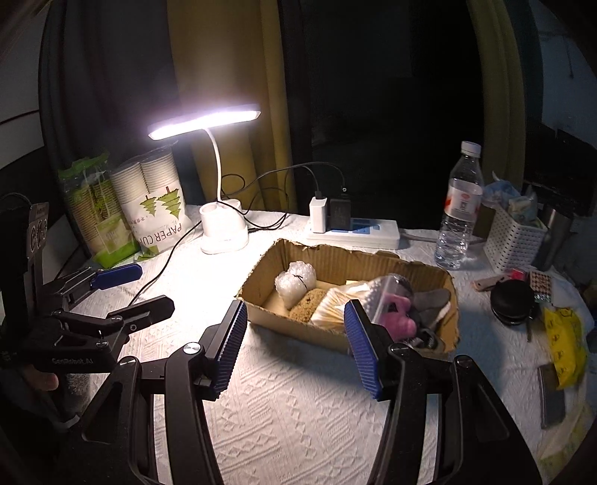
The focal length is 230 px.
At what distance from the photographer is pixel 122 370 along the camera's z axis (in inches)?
2.27

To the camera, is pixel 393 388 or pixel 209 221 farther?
pixel 209 221

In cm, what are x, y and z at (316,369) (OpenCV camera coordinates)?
(2.6, 15.1, 24.7)

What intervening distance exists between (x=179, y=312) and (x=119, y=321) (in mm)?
236

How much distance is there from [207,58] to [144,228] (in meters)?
0.43

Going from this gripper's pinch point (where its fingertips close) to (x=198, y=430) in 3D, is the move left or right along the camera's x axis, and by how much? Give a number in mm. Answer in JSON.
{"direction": "left", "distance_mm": 27}

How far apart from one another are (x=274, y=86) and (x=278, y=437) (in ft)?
2.15

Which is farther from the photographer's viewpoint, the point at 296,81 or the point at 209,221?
the point at 296,81

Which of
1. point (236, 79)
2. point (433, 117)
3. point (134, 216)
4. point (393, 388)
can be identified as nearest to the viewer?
point (393, 388)

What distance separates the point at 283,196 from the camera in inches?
26.66

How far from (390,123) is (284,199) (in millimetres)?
470

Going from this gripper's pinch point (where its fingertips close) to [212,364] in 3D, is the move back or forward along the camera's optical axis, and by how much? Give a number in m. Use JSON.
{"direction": "back", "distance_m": 0.056}

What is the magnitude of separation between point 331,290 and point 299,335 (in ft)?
0.23

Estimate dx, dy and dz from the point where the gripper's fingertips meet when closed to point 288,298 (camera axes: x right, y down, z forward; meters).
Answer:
(-0.011, 0.038, 0.177)

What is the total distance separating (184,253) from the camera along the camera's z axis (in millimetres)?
454

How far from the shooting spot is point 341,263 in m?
0.33

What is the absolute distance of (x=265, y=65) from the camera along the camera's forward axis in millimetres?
430

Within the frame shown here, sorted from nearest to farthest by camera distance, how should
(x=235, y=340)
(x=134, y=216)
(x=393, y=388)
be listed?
(x=393, y=388) < (x=235, y=340) < (x=134, y=216)

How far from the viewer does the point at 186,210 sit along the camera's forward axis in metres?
0.46

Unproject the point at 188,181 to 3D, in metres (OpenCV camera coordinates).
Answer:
(-0.328, -0.190, 0.630)

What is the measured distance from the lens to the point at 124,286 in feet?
1.22

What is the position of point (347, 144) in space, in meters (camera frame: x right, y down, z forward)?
(0.190, -0.360, 0.760)

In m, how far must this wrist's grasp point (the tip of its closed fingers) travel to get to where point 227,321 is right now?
0.04

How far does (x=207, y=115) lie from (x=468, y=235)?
17.17 inches

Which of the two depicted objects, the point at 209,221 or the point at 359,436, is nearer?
the point at 359,436

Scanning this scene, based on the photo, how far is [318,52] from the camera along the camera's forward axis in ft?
1.85

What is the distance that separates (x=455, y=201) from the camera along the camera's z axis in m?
0.29
